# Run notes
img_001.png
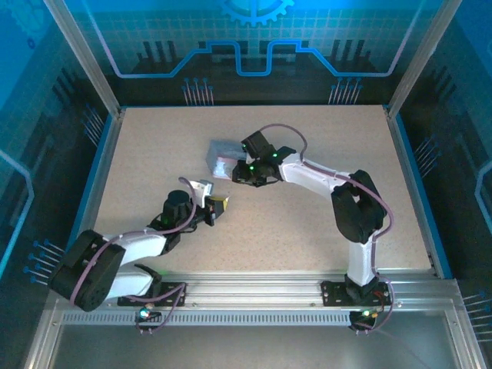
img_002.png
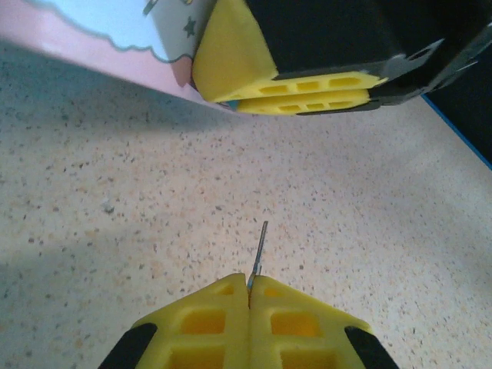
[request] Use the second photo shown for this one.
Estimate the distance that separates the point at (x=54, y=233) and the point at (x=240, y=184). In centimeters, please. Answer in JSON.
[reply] {"result_cm": 13}
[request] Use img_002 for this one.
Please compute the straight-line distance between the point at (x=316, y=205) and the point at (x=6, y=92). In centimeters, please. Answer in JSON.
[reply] {"result_cm": 24}
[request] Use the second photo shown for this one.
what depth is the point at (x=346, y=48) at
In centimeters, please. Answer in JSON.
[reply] {"result_cm": 9}
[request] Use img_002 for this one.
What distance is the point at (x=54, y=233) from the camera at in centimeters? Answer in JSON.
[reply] {"result_cm": 15}
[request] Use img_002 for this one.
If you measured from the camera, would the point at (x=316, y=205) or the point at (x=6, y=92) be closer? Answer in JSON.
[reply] {"result": "point at (x=6, y=92)"}
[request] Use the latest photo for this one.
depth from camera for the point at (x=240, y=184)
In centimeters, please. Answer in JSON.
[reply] {"result_cm": 24}
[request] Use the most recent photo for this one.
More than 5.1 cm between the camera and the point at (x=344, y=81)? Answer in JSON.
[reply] {"result": true}
